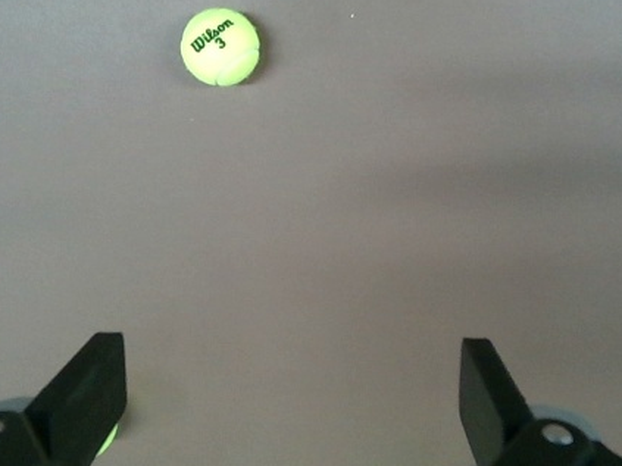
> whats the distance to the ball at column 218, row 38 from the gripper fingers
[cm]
36.3 cm
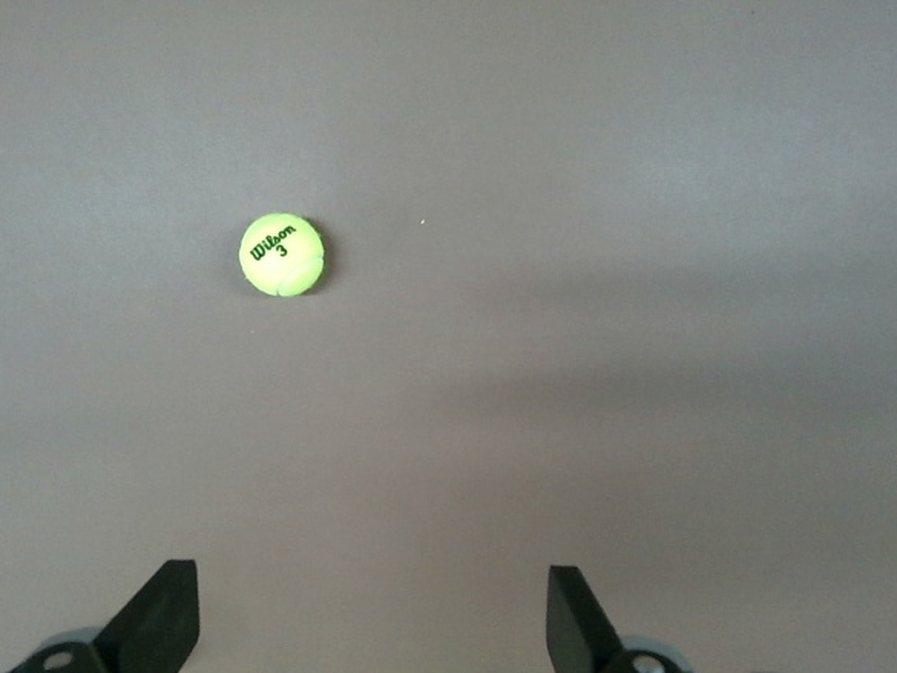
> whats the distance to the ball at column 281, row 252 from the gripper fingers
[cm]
35.5 cm
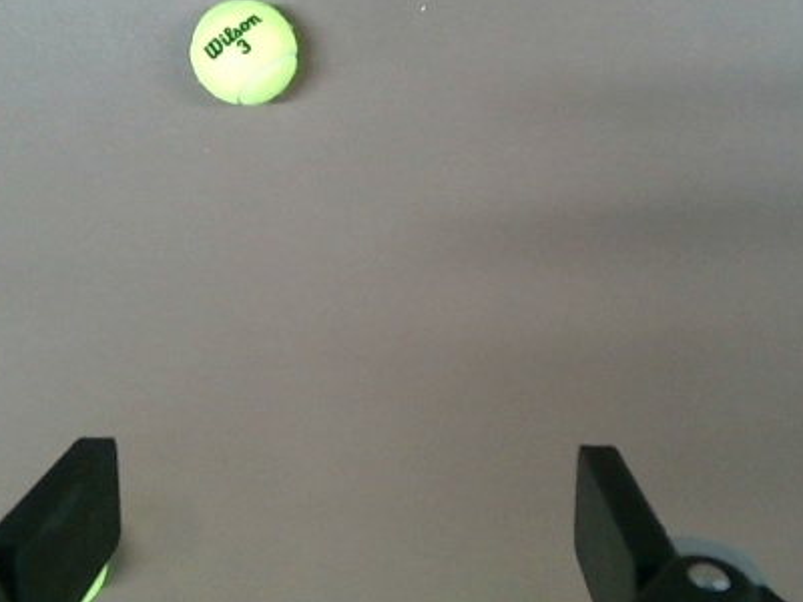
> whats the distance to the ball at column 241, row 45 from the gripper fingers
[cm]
36.5 cm
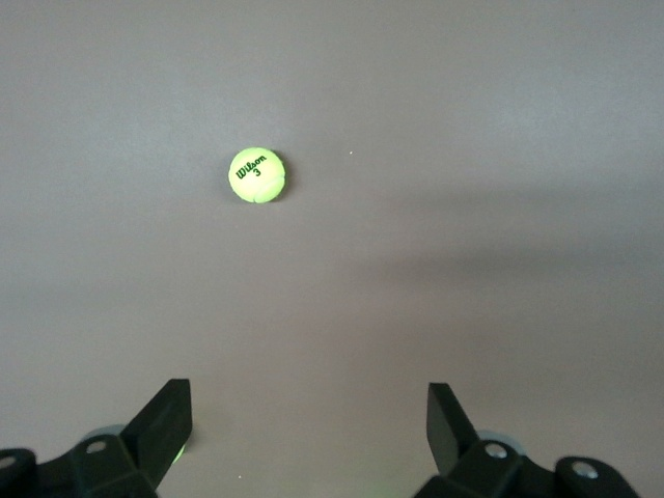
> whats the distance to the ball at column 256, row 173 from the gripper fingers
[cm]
35.7 cm
